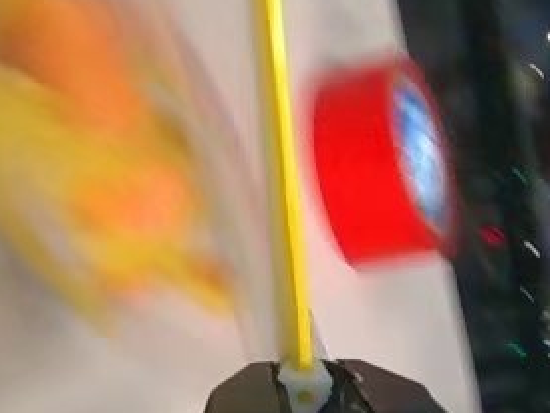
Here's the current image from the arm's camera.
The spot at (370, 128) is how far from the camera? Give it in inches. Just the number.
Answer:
14.8
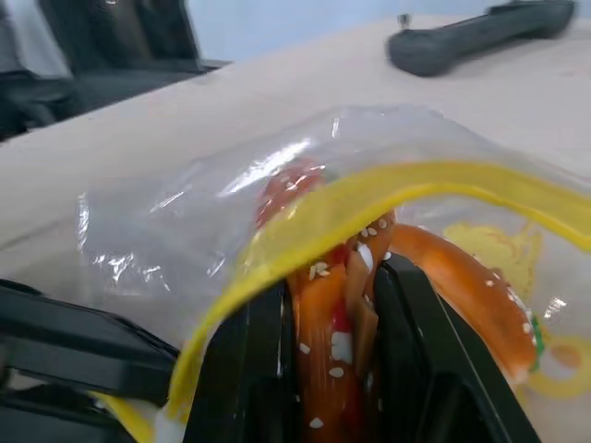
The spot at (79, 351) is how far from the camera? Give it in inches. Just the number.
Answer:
3.3
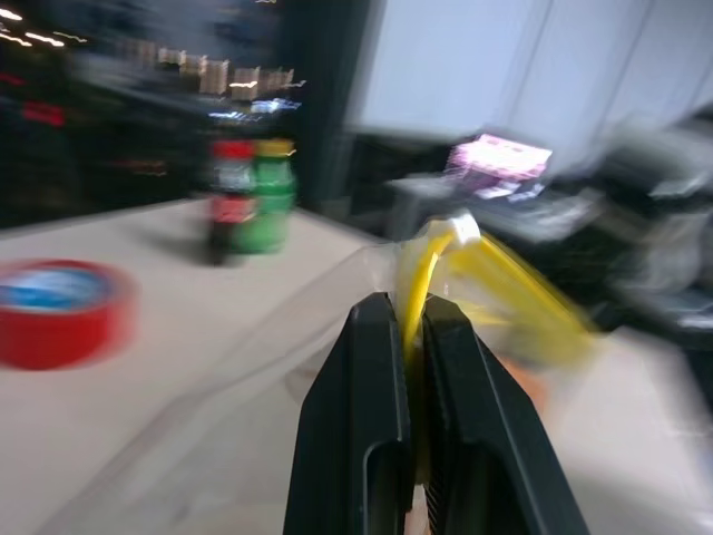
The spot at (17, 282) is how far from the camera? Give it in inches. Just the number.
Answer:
14.2
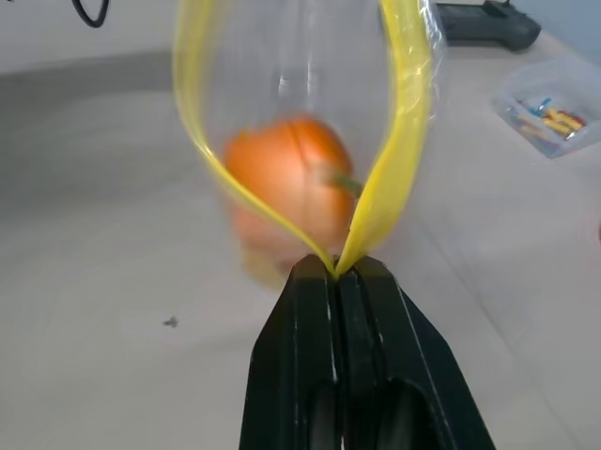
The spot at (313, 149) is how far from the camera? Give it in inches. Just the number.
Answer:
4.7
